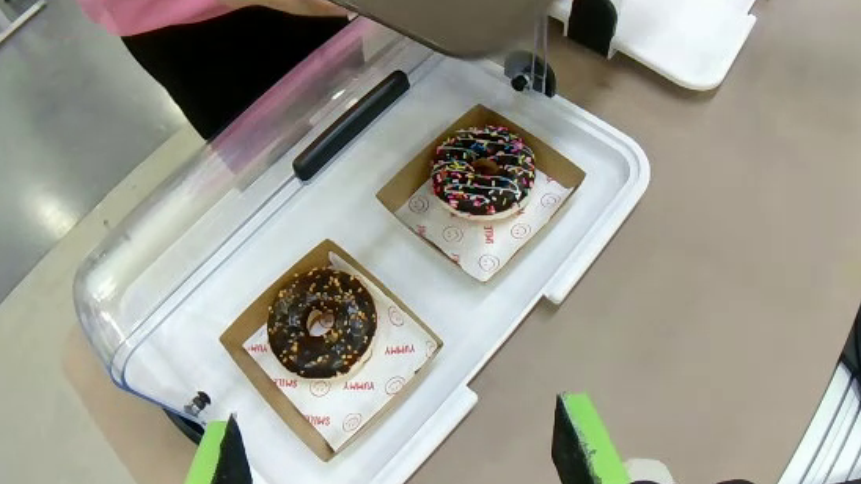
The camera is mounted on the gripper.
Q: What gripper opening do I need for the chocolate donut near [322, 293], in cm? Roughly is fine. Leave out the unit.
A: 9
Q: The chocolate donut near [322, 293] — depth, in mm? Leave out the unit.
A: 467
